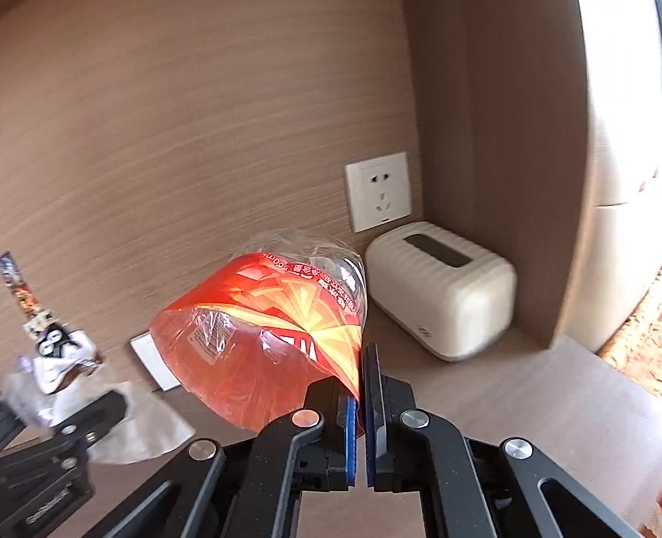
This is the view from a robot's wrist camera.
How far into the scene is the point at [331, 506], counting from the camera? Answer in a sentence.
The point at [331, 506] sits 22.1 cm from the camera.
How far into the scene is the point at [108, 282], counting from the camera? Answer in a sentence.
The point at [108, 282] sits 29.5 cm from the camera.
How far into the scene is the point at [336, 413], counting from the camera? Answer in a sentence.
The point at [336, 413] sits 8.4 cm from the camera.
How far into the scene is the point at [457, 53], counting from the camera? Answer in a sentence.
The point at [457, 53] sits 27.5 cm from the camera.
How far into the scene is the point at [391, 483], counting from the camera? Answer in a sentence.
The point at [391, 483] sits 6.5 cm from the camera.
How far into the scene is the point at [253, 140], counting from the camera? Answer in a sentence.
The point at [253, 140] sits 31.1 cm from the camera.
